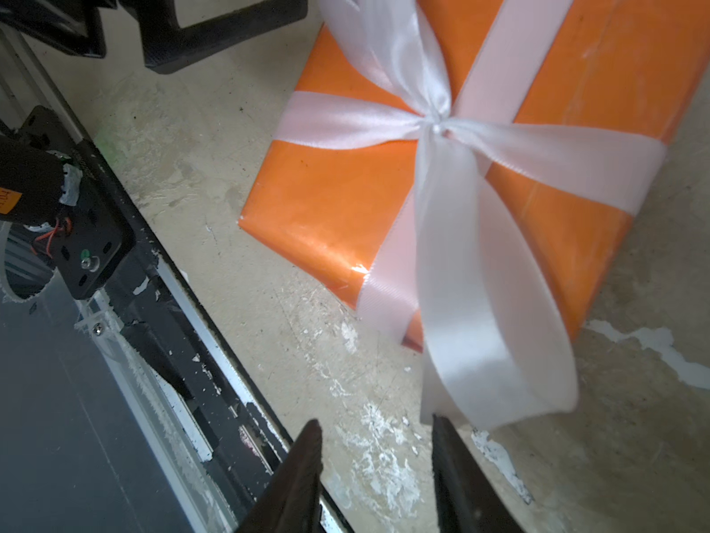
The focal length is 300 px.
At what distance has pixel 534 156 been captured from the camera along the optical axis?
91 mm

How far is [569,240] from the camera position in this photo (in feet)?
0.285

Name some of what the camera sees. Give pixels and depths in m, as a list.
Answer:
- black arm housing [21,169]: 0.254 m
- orange box [347,203]: 0.112 m

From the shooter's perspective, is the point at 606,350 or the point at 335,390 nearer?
the point at 606,350

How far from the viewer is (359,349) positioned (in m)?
0.187

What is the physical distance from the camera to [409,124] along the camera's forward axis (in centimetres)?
10.4

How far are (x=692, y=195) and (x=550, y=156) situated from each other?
0.114 metres

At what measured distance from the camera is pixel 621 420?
0.447ft

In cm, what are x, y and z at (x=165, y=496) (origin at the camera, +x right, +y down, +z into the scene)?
(-13.3, 15.1, 22.1)

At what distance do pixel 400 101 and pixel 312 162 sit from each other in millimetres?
39

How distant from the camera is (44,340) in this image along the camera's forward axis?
28.6 cm

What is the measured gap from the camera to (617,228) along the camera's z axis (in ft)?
0.278

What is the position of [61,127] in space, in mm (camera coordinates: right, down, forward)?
(-287, -128, 314)

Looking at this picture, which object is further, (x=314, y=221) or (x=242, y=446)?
(x=242, y=446)

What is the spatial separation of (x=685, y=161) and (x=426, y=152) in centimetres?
14.7

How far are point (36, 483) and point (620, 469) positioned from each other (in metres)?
0.421

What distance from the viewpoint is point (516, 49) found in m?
0.096

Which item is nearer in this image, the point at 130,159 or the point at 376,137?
the point at 376,137
